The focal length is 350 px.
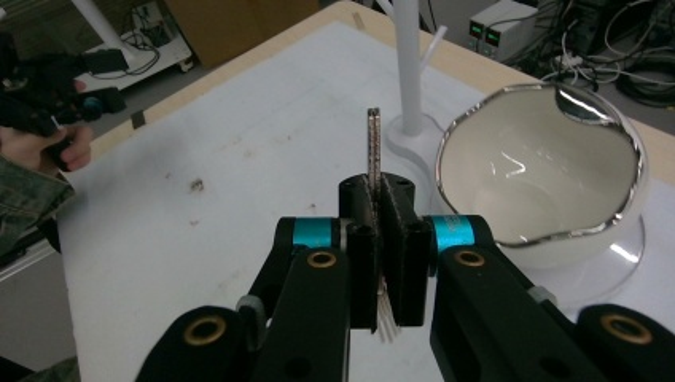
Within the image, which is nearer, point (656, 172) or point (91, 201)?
point (656, 172)

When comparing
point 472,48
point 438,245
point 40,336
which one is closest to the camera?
point 438,245

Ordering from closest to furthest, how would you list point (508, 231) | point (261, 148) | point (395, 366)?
point (395, 366)
point (508, 231)
point (261, 148)

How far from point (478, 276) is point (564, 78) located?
1.532 meters

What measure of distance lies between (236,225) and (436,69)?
33.8 centimetres

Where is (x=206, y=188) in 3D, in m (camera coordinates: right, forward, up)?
(-0.157, 0.415, 0.002)

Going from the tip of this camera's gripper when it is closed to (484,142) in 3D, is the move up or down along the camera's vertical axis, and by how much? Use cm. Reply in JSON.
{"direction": "up", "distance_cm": 4.7}

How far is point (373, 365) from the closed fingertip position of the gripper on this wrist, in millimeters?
199

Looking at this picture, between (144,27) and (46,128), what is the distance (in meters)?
2.081

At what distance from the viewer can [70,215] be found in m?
0.439

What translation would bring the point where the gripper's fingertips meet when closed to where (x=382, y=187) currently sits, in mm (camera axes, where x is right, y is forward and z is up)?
(5, -7, 8)

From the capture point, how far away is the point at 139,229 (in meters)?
0.398

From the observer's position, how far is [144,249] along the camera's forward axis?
0.380 metres

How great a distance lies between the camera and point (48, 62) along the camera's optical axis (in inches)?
14.18

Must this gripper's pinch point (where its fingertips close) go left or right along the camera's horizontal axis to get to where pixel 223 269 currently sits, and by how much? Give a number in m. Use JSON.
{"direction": "left", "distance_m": 0.121}

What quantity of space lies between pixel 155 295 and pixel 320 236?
324 millimetres

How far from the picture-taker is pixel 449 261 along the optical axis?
68mm

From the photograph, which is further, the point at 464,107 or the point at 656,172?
the point at 464,107

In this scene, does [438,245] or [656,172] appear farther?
[656,172]

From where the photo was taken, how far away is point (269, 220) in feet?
1.204

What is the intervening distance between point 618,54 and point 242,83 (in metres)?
1.487

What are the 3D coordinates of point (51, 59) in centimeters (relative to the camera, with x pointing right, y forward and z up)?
(-30.2, 36.3, 13.8)

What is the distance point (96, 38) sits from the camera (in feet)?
7.152

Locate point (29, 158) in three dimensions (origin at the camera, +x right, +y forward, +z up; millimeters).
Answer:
(-302, 337, 32)

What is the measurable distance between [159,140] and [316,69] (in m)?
0.250

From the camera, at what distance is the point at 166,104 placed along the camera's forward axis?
58.4 centimetres

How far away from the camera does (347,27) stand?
575mm
